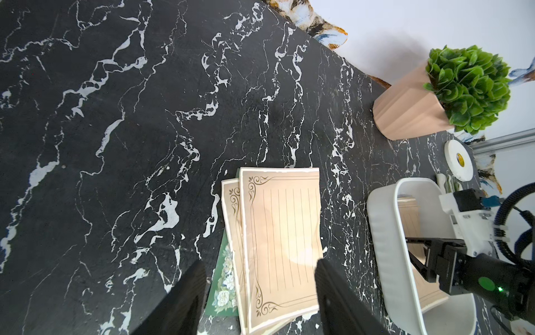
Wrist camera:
lateral move to align with the green floral sheet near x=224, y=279: left 4.6 cm
tool tip to the green floral sheet along axis: 8.5 cm
